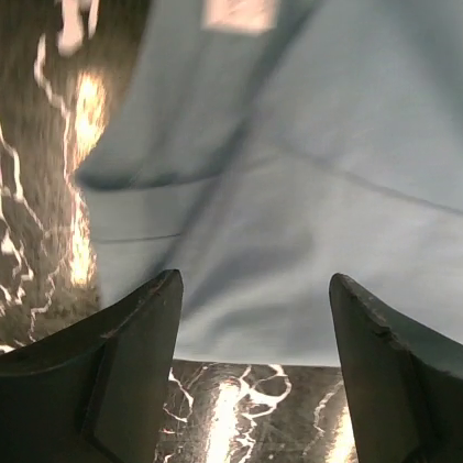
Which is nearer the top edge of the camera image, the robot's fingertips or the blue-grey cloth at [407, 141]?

the blue-grey cloth at [407, 141]

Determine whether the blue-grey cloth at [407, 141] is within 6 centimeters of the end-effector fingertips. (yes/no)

no

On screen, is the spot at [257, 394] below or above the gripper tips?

below

